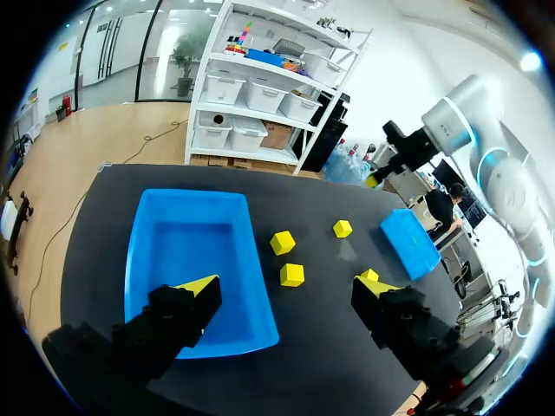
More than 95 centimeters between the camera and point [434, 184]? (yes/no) Yes
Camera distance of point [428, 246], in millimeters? About 489 millimeters
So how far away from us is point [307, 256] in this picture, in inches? About 13.8 inches
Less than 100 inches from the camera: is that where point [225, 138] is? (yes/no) Yes
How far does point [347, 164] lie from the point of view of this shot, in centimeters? About 180.3 centimeters
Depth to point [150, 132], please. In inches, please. About 55.4 inches
